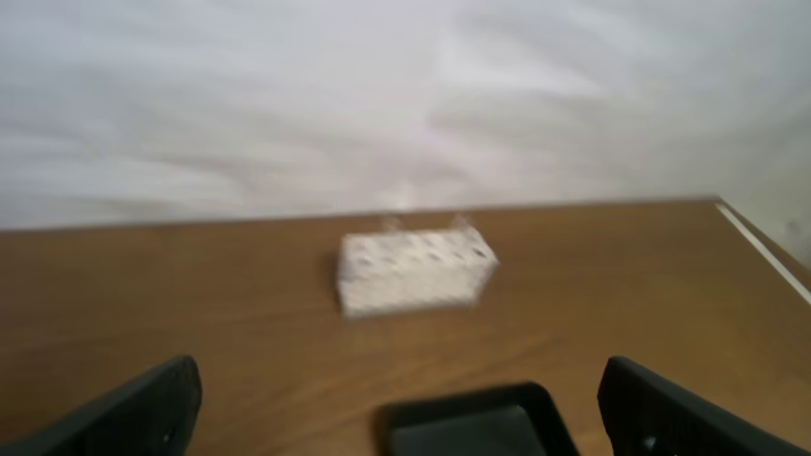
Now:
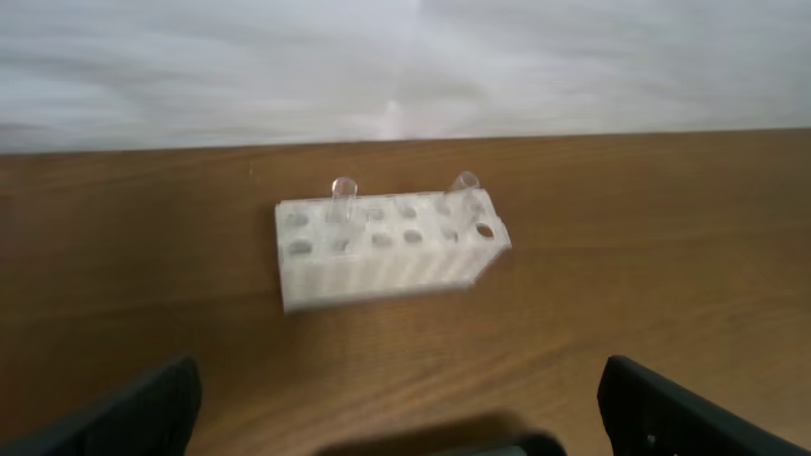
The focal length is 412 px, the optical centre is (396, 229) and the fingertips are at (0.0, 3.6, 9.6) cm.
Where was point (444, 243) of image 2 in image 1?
[454, 260]
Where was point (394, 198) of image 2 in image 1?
[418, 233]
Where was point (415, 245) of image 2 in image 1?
[436, 261]
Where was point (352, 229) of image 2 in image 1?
[395, 252]
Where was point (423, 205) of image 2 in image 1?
[438, 237]
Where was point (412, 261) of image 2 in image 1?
[434, 273]
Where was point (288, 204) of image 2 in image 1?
[351, 236]
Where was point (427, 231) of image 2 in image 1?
[443, 253]
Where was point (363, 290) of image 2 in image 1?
[402, 300]
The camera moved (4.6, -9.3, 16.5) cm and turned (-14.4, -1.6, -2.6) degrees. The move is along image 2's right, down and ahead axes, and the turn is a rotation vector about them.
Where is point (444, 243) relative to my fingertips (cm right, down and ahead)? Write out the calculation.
Match in image 1: (454, 260)
Lens distortion: small
Without the rotation = (454, 260) rotated by (14.4, 1.6, 2.6) degrees = (468, 159)
Disparity in y = 159 - 243 = -84 px
Pixels from centre = 159 - 229 = -70 px
Depth = (focal length * move down - pixels from centre * move ahead) / disparity = (412 * (-9.3) - (-70) * 16.5) / (-84) = (-3831.6 - (-1155)) / (-84) = -2676.6 / (-84) = 31.9 cm
Right of the camera = (x - centre x) * depth / focal length = (444 - 396) * 31.9 / 412 = 3.7 cm
Down from the camera = (y - centre y) * depth / focal length = (243 - 229) * 31.9 / 412 = 1.1 cm
From the fingertips = (right, down, depth) - fingertips = (3.7, 1.1, 31.9) - (0.0, 3.6, 9.6) = (3.7, -2.5, 22.3) cm
Would the fingertips close on that exact spot? no
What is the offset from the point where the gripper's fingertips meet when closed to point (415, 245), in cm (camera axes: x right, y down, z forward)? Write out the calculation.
Match in image 1: (436, 261)
Lens distortion: small
Without the rotation = (436, 261) rotated by (14.4, 1.6, 2.6) degrees = (449, 159)
Disparity in y = 159 - 245 = -86 px
Pixels from centre = 159 - 229 = -70 px
Depth = (focal length * move down - pixels from centre * move ahead) / disparity = (412 * (-9.3) - (-70) * 16.5) / (-86) = (-3831.6 - (-1155)) / (-86) = -2676.6 / (-86) = 31.1 cm
Right of the camera = (x - centre x) * depth / focal length = (415 - 396) * 31.1 / 412 = 1.4 cm
Down from the camera = (y - centre y) * depth / focal length = (245 - 229) * 31.1 / 412 = 1.2 cm
From the fingertips = (right, down, depth) - fingertips = (1.4, 1.2, 31.1) - (0.0, 3.6, 9.6) = (1.4, -2.4, 21.5) cm
Would the fingertips close on that exact spot? no
